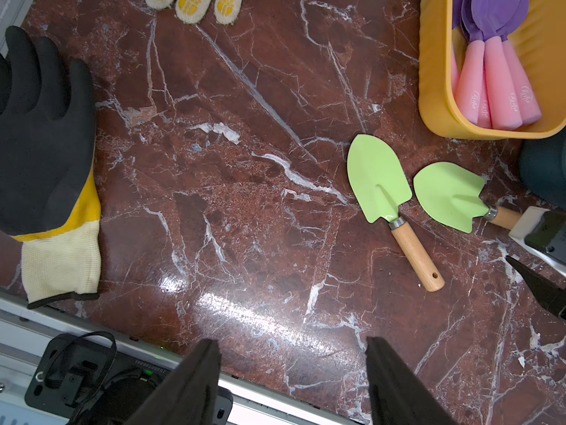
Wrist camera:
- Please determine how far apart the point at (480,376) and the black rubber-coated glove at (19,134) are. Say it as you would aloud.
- Twenty-three inches.
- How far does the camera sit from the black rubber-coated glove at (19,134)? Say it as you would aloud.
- Nine inches.
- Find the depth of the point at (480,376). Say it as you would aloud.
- Thirteen inches.
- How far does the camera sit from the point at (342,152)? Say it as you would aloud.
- Twelve inches.
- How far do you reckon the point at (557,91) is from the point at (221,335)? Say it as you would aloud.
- Eighteen inches.
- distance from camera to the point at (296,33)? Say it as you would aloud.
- Eleven inches.
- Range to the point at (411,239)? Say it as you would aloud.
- Twelve inches.
